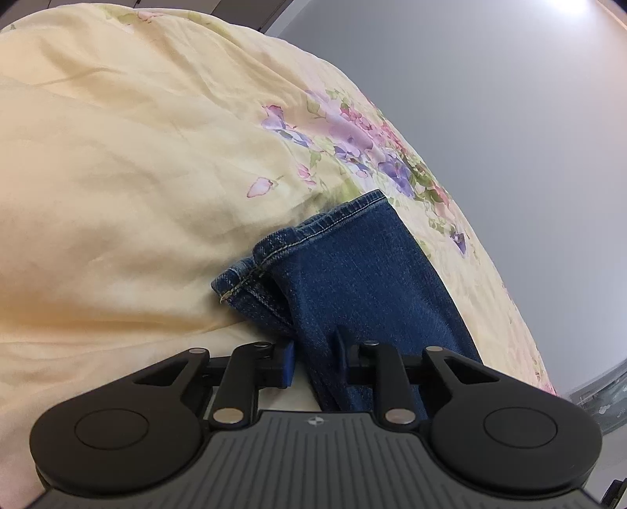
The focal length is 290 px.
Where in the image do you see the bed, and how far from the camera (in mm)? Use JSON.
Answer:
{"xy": [118, 165], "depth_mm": 110}

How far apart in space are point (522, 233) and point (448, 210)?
1408 mm

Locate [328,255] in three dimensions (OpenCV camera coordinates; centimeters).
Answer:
(0.8, -0.4, 17.4)

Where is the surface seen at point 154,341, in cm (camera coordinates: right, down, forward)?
(-6.2, 3.1, 9.9)

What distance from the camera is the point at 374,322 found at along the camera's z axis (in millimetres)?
181

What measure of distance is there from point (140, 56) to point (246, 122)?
0.105 meters

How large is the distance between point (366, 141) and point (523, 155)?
1.628 m

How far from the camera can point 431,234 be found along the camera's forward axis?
1.299 ft

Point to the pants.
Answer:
(365,282)

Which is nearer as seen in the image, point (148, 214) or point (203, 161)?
point (148, 214)

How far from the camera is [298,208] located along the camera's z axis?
208 mm

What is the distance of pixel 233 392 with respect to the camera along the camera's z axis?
70 mm

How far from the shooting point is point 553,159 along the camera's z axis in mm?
1267

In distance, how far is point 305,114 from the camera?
0.996 ft

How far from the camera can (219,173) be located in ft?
0.541

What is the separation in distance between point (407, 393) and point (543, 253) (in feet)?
6.464

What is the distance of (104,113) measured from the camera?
11.0cm

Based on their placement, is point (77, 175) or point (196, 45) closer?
point (77, 175)
